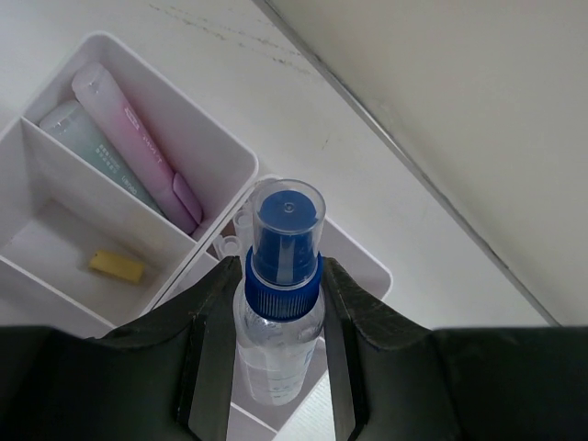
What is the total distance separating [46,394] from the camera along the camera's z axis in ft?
0.122

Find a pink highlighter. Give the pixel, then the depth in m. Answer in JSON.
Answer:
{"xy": [138, 138], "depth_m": 0.188}

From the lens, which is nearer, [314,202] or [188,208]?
[314,202]

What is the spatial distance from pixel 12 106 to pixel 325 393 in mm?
327

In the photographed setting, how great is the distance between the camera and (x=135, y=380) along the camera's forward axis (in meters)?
0.051

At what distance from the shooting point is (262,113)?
34.9cm

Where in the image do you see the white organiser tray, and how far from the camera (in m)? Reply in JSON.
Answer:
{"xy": [231, 156], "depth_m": 0.184}

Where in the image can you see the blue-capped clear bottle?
(280, 262)

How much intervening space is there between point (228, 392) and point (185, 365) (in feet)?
0.157

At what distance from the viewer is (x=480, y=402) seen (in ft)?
0.096

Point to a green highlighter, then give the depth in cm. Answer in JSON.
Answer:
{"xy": [92, 147], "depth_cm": 17.6}

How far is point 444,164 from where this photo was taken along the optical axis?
43.3 centimetres

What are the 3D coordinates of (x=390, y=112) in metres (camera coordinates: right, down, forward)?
(0.110, -0.133, 0.422)

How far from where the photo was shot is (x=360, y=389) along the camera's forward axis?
6.0 cm

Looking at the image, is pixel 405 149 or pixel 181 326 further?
pixel 405 149

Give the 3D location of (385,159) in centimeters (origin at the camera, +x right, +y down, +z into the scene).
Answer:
(10.2, -7.6, 41.4)

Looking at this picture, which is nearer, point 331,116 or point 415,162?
point 331,116

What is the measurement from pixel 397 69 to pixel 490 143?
0.413 feet

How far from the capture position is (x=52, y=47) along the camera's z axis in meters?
0.273

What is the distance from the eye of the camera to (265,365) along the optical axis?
0.491 ft

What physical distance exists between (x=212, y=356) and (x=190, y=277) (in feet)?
0.302
